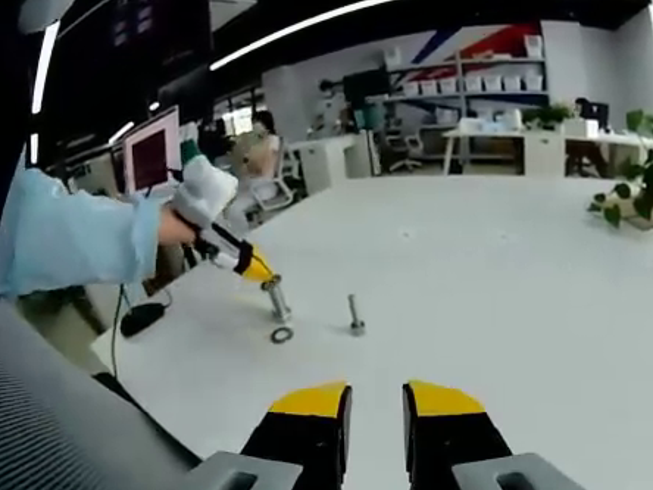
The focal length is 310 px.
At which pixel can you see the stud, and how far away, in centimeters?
(356, 321), 40.8 centimeters

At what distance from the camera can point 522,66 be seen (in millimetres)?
3844

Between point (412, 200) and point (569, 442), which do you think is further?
point (412, 200)

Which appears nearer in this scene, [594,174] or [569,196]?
[569,196]

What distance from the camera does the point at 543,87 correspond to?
3.778 m

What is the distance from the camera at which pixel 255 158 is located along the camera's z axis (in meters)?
2.439

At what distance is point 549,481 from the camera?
0.128 feet

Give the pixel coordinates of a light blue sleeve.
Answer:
(72, 240)

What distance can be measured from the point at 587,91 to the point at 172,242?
590.3 centimetres

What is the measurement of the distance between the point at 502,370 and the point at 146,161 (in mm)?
1026

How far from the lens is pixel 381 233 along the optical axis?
0.727 m

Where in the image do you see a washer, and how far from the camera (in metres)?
(283,331), 0.455 metres

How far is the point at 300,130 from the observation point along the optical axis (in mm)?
6272

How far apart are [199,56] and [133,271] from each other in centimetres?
62.1

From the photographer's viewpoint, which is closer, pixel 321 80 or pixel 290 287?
pixel 290 287

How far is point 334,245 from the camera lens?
2.354 ft

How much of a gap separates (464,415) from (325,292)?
0.464m

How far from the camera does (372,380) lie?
0.334 metres

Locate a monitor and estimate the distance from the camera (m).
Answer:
(150,150), 0.820 m

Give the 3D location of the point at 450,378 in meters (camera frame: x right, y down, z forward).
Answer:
(0.135, 0.151, 0.306)

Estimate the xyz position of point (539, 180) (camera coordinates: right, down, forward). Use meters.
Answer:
(0.732, -0.230, 0.887)
